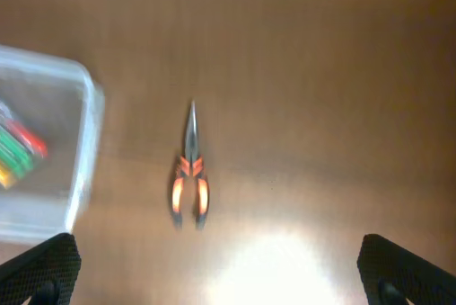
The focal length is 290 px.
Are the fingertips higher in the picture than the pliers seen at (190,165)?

nope

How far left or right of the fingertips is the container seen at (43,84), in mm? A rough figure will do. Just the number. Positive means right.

-234

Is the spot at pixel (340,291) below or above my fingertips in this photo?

below

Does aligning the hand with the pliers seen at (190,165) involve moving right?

nope

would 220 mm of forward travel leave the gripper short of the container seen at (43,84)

yep

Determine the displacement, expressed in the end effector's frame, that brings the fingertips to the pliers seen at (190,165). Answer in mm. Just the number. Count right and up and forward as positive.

(-39, -128, 287)

